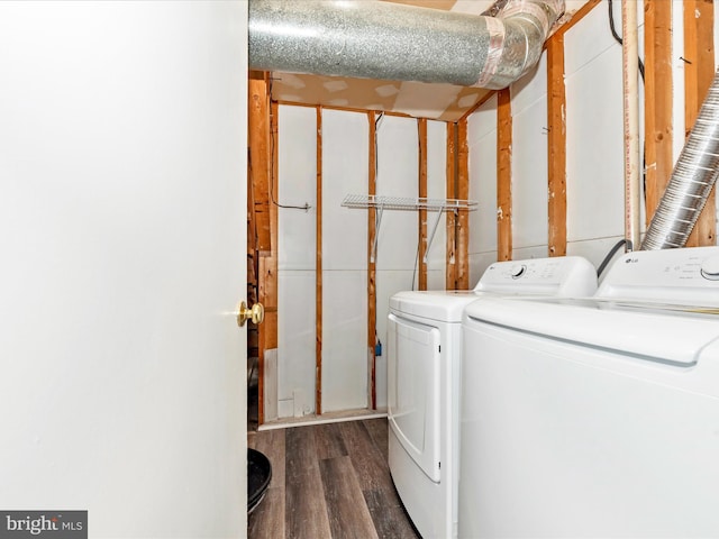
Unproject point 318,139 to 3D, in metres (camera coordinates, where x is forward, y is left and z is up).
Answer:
(2.57, 0.32, 1.02)

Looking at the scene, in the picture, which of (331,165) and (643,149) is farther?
(331,165)

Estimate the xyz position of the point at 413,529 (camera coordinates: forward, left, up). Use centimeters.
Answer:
(146, -24, -116)

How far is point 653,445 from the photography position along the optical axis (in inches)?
20.4

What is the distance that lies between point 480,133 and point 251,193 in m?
1.77

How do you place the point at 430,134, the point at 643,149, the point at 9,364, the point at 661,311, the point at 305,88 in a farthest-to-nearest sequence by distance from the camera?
the point at 430,134 > the point at 305,88 > the point at 643,149 > the point at 661,311 > the point at 9,364

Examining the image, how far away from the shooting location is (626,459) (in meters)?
0.55

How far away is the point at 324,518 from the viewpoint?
151 cm

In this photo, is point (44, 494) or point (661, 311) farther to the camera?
point (661, 311)

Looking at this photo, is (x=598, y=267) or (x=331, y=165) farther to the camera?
(x=331, y=165)

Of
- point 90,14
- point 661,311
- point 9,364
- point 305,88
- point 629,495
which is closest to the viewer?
point 9,364

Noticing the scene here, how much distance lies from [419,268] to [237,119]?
207cm

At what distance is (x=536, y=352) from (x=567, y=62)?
69.1 inches

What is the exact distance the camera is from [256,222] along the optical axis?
222 centimetres

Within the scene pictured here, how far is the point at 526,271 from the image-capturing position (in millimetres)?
1665

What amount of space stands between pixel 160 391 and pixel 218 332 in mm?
255

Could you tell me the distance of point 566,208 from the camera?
1.73 metres

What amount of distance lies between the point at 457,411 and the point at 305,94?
2342 millimetres

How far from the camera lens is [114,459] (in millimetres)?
375

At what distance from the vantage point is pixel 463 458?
1067mm

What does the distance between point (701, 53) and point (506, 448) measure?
61.3 inches

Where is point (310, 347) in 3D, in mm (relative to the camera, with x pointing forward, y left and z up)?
(2580, 386, -617)

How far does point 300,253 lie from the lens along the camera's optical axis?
2.58m
